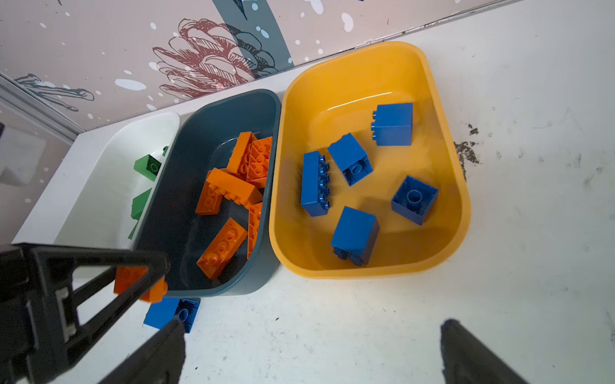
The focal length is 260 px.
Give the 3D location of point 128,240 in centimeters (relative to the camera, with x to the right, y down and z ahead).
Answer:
(-27.3, 6.9, 40.0)

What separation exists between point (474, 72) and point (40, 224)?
2.620ft

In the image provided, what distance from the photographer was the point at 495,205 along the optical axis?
0.767ft

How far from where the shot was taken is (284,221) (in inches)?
9.99

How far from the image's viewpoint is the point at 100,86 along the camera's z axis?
0.577 metres

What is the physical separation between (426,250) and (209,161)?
32.2 cm

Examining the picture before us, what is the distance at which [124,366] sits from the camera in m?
0.072

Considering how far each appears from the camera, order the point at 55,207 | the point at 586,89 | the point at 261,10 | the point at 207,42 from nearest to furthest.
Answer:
the point at 586,89 → the point at 261,10 → the point at 207,42 → the point at 55,207

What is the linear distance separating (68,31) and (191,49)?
0.227 meters

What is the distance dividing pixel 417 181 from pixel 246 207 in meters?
0.197

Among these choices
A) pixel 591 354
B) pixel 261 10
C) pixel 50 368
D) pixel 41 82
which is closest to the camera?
pixel 50 368

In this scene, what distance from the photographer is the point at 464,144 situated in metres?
0.270

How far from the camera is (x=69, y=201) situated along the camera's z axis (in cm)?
52.7

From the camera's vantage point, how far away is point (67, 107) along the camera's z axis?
0.638 m

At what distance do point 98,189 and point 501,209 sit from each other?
0.538 m

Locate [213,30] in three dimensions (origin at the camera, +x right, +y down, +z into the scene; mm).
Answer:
(-166, -269, 451)

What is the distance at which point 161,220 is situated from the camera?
0.321 metres

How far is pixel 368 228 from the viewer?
0.233 meters

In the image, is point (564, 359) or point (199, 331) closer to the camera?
point (564, 359)

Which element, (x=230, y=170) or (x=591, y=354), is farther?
(x=230, y=170)

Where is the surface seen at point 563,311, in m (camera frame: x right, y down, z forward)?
(0.188, 0.082, 0.186)

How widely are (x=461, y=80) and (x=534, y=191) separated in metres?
0.152

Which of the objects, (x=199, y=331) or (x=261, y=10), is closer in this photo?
(x=199, y=331)
